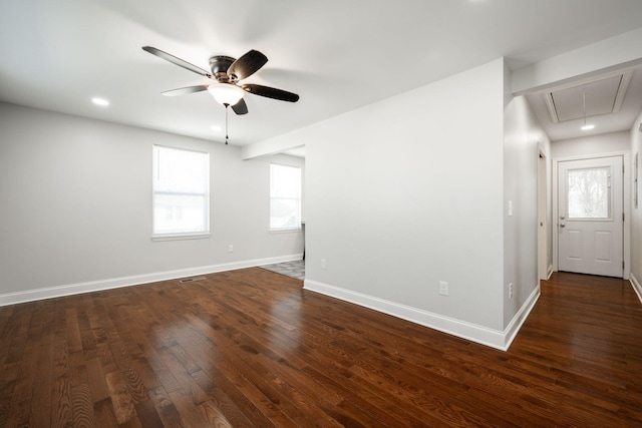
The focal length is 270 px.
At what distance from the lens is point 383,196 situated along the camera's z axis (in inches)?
124

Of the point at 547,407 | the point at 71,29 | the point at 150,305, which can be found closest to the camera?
the point at 547,407

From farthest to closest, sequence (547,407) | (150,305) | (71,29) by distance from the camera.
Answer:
(150,305) → (71,29) → (547,407)

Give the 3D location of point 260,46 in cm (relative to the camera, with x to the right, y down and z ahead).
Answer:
(-50, -138, 219)

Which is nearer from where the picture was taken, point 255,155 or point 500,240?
point 500,240

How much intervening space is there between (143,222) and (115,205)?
45cm

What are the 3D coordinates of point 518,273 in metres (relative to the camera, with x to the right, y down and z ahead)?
(2.04, 0.61, 2.75)

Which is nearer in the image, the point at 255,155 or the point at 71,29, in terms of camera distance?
the point at 71,29

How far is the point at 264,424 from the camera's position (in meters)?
1.46

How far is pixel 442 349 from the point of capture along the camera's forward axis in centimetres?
226

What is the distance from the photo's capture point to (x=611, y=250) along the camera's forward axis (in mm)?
4664

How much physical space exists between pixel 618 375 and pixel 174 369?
3.21 meters

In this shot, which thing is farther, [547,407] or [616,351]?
[616,351]

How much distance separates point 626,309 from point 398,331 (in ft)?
9.49

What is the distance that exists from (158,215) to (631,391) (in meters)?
5.72

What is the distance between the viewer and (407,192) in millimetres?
2928

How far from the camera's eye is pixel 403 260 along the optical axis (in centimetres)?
295

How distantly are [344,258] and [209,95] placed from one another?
2.62 m

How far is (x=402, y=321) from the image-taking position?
2.86 metres

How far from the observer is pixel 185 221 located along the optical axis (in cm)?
491

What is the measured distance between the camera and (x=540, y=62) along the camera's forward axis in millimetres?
2336

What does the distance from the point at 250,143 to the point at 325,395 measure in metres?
4.74

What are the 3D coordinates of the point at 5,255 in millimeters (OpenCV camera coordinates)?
(-4004, 522, 3367)
